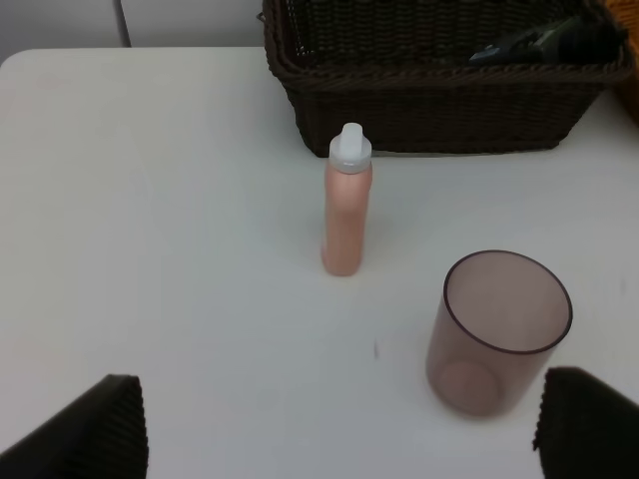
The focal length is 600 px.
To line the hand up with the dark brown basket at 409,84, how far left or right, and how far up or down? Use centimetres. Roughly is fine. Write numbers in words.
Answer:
right by six centimetres; up by one centimetre
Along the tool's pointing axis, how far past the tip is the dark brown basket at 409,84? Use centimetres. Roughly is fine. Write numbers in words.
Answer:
thirty-eight centimetres
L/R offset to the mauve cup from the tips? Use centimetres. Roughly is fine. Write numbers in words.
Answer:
right by eleven centimetres
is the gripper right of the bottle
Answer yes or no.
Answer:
no
